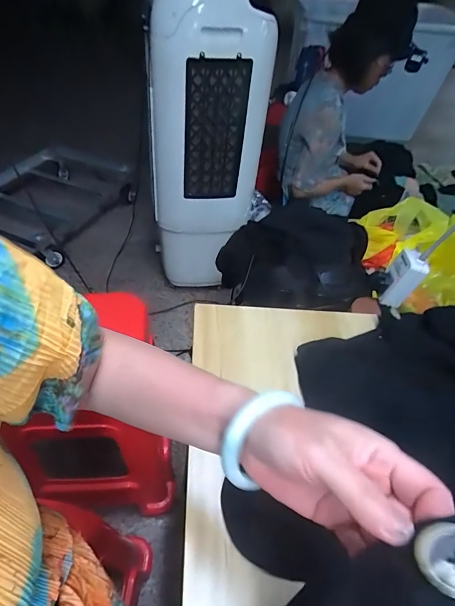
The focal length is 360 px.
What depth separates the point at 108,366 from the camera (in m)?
0.305

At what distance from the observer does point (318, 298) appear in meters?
0.729

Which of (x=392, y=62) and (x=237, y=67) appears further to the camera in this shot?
(x=392, y=62)

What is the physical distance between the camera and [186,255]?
4.726 ft

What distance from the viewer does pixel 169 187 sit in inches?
51.83

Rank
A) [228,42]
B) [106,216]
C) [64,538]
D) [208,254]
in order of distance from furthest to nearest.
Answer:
[106,216] → [208,254] → [228,42] → [64,538]

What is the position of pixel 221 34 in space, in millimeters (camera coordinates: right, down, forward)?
(-26, -667, 1035)

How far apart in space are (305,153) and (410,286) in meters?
0.952

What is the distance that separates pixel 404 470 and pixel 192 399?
0.140 metres

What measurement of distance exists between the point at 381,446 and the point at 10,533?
0.222m

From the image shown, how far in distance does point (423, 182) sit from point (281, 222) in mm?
2058

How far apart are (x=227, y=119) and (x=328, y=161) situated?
0.451m

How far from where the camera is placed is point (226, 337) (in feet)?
1.996

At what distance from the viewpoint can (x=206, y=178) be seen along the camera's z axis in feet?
4.184

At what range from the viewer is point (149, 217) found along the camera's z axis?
6.232 feet

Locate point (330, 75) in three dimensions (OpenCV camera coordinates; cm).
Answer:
(33.5, -75.1, 139.5)

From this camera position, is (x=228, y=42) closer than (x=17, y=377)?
No

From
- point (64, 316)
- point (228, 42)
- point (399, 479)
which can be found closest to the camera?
point (399, 479)

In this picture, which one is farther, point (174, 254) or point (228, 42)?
point (174, 254)

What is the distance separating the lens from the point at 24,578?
0.187 m

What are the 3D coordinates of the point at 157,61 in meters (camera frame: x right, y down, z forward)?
(-0.209, -0.672, 1.127)

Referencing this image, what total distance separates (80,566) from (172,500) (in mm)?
666

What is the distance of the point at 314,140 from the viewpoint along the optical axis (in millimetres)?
1387
